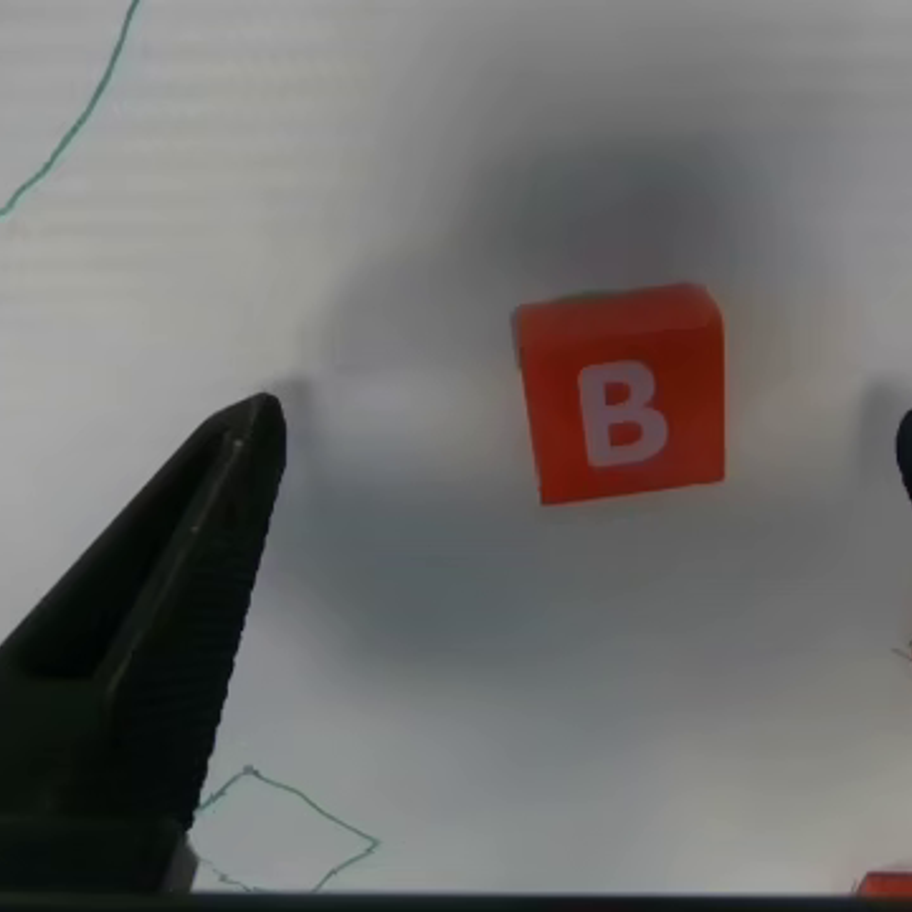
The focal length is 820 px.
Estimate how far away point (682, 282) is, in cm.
12.9
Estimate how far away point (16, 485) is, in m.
0.14
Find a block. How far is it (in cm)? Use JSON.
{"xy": [619, 350], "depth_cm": 11.7}
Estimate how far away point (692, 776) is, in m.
0.19
